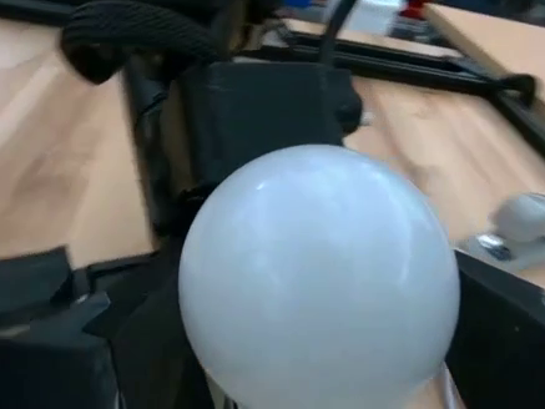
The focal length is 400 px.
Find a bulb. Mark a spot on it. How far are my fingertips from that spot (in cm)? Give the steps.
Where the fingertips would meet: at (308, 253), depth ≈ 10.9 cm
Bulb: at (317, 278), depth ≈ 7.0 cm
Forward = object depth − fingertip depth = 7.0 − 10.9 = -3.9 cm
Right of the fingertips ≈ -0.2 cm
Down from the fingertips ≈ -0.2 cm
Straight-line distance = √(forward² + right² + down²) = √((-3.9)² + (-0.2)² + (-0.2)²) = 3.9 cm
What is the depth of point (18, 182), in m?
0.245
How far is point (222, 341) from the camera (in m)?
0.073
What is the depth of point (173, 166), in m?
0.128
